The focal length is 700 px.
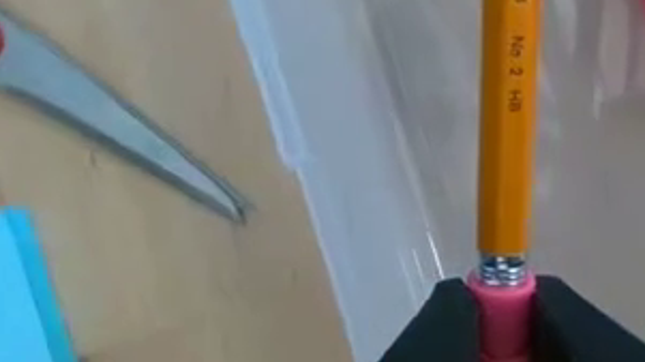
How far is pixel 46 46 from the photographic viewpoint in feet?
0.574

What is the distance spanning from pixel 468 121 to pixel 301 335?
0.195ft

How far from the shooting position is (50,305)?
0.176m

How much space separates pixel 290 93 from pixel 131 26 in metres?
0.042

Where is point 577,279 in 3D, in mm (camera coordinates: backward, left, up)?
(-131, -51, -20)

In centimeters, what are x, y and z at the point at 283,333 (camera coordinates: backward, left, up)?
(-15.6, 0.8, -3.4)

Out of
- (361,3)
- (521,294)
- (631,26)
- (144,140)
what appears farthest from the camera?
(144,140)

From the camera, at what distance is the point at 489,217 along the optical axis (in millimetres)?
93

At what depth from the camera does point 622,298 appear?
12.8 centimetres

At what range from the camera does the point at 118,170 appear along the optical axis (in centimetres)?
16.9

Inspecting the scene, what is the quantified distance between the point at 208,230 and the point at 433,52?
64 millimetres

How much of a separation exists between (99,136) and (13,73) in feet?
0.091

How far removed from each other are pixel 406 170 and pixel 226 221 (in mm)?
43

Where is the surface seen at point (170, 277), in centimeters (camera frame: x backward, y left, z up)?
(-16.6, 3.4, -2.2)

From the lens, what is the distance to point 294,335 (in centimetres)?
15.5

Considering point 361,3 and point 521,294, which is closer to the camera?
point 521,294

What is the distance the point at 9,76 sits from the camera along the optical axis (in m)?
0.179

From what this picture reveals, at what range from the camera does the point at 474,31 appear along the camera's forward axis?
13.6 centimetres

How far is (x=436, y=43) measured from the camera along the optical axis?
0.140 meters

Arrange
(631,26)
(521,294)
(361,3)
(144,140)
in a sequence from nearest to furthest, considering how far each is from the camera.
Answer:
(521,294)
(631,26)
(361,3)
(144,140)

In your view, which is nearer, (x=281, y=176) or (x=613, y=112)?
(x=613, y=112)

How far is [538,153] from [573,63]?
19mm
